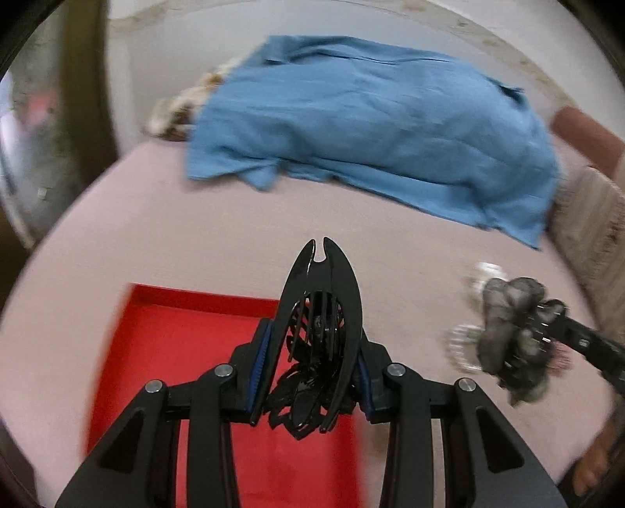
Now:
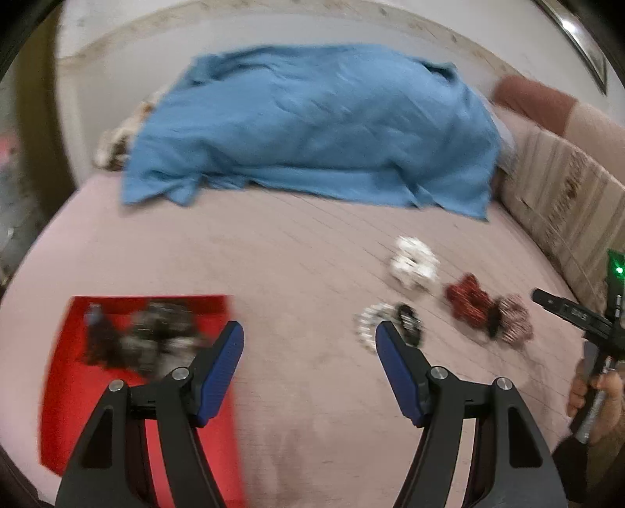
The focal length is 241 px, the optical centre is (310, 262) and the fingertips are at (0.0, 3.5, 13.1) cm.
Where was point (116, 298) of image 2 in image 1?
[181, 291]
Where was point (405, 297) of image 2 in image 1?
[481, 318]
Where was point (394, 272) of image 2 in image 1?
[474, 293]
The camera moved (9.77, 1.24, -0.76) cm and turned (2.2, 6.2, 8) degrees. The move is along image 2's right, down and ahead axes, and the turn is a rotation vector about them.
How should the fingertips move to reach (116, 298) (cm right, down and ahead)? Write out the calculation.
Match in image 1: (181, 291)
Lens distortion: too large to triangulate
Estimated depth ≈ 21.2 cm
Right of the camera ≈ -22.9 cm
Down from the camera ≈ 4.3 cm
From the fingertips = (right, down, depth) - fingertips = (-22.9, 4.3, 21.2) - (0.0, 3.5, 13.1) = (-22.9, 0.8, 8.1) cm
Would the fingertips close on that exact spot? no
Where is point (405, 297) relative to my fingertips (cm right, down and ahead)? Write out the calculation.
Match in image 1: (481, 318)
Lens distortion: too large to triangulate
Estimated depth ≈ 31.8 cm
Right of the camera ≈ 13.3 cm
Down from the camera ≈ 4.9 cm
From the fingertips = (right, down, depth) - fingertips = (13.3, 4.9, 31.8) - (0.0, 3.5, 13.1) = (13.3, 1.4, 18.7) cm
Would the fingertips close on that exact spot? no
